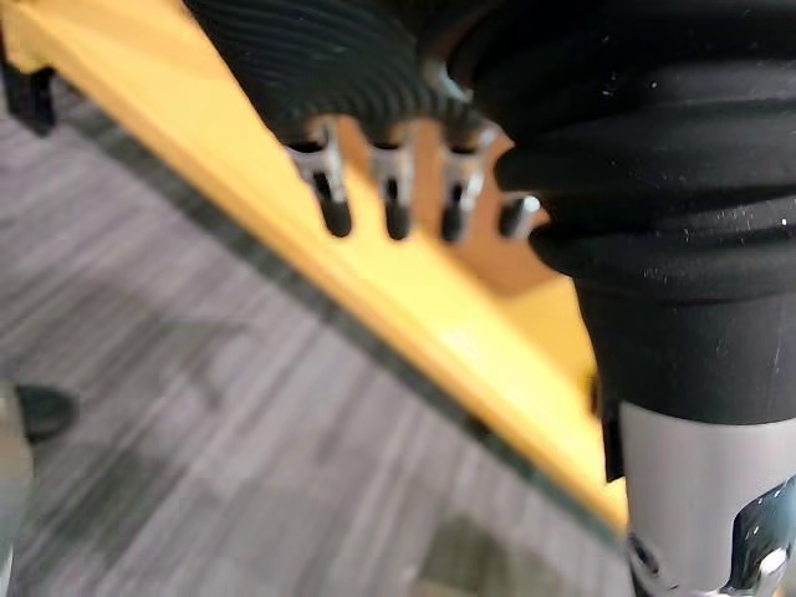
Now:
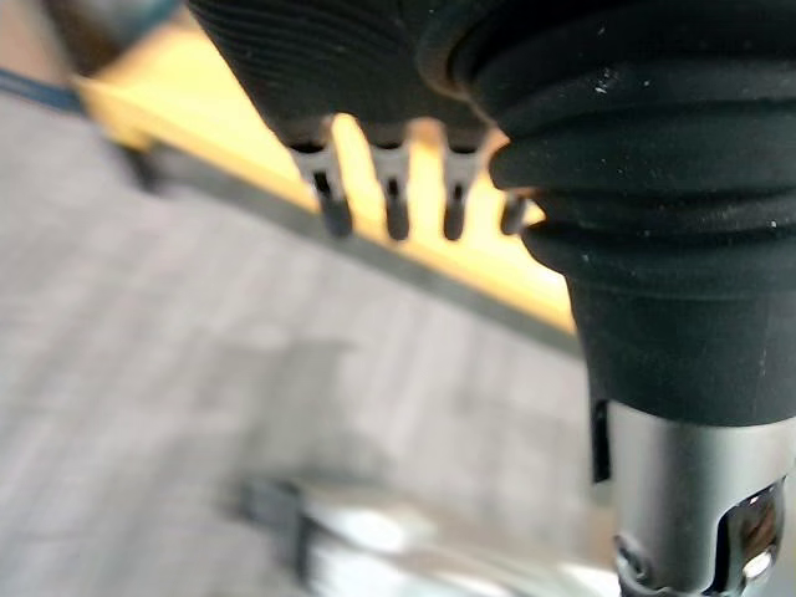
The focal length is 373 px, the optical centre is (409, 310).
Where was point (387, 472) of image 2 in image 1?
[211, 511]
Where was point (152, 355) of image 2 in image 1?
out of view
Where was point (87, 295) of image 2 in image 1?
out of view
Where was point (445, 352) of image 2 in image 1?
[324, 389]
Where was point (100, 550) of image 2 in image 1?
out of view
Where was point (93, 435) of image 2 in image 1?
out of view
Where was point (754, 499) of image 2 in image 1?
on the gripper
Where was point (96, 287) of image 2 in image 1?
out of view
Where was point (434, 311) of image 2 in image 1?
[326, 343]
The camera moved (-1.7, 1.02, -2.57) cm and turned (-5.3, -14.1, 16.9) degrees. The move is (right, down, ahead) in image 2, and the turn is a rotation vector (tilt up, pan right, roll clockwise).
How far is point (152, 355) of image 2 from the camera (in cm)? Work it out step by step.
In image 1: out of view, so can't triangulate
Depth ~ 52.9 cm
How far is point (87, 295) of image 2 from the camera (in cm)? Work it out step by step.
In image 1: out of view, so can't triangulate
Depth ~ 53.0 cm
